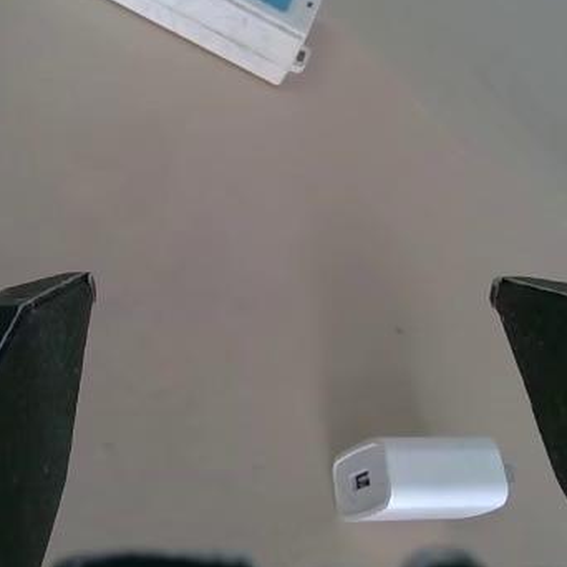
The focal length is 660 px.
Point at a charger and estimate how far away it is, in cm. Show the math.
Position in the image: (420, 479)
Edges: (420, 438), (420, 519)
Size in the image = 519 - 438 = 81 px
Actual size ≈ 2.7 cm
Depth = focal length * actual size / size in the image = 660 * 2.7 / 81 = 22.0 cm
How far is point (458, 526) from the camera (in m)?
0.26
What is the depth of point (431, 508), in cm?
22.5
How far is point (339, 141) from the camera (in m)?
0.35
